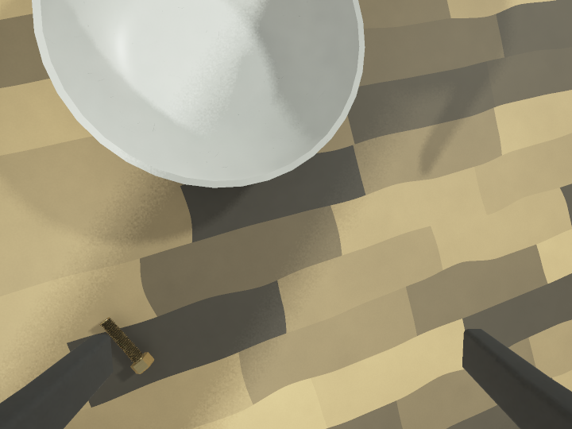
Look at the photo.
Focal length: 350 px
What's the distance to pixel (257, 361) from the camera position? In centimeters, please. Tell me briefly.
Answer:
Relative to the camera, pixel (257, 361) sits at a depth of 19.9 cm.
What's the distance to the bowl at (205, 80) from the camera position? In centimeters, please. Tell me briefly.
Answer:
Relative to the camera, the bowl at (205, 80) sits at a depth of 18.9 cm.
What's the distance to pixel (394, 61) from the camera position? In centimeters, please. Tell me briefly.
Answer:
Relative to the camera, pixel (394, 61) sits at a depth of 22.1 cm.
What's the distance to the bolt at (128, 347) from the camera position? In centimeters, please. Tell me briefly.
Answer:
Relative to the camera, the bolt at (128, 347) sits at a depth of 17.6 cm.
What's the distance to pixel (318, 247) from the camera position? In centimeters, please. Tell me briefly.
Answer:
Relative to the camera, pixel (318, 247) sits at a depth of 20.8 cm.
